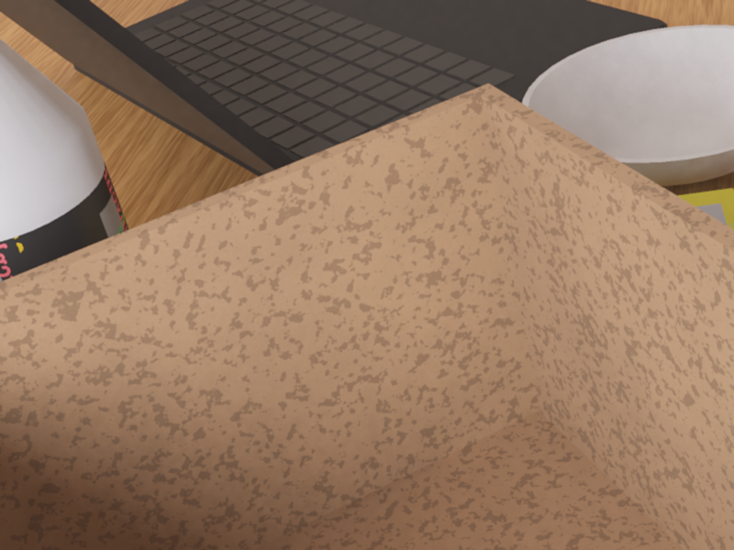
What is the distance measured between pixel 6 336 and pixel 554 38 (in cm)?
39.4

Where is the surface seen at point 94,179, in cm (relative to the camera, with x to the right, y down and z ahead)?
(-8.5, -3.0, 39.7)

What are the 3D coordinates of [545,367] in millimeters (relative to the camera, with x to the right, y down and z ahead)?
(56, 29, 403)

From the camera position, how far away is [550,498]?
1.277ft

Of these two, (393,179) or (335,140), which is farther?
(335,140)

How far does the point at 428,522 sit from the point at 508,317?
6.8cm

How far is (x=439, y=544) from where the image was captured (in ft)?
1.255

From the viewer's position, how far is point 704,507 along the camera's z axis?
33.7 centimetres

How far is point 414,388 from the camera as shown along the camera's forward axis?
39.8 cm

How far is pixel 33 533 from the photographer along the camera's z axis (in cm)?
36.2

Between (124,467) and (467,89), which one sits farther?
(467,89)

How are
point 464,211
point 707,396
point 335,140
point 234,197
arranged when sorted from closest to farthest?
1. point 707,396
2. point 234,197
3. point 464,211
4. point 335,140

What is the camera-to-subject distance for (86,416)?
1.157ft

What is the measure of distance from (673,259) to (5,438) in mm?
182

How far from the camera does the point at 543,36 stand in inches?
25.83

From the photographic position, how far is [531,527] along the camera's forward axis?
381 millimetres

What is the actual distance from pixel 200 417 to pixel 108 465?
0.029 m
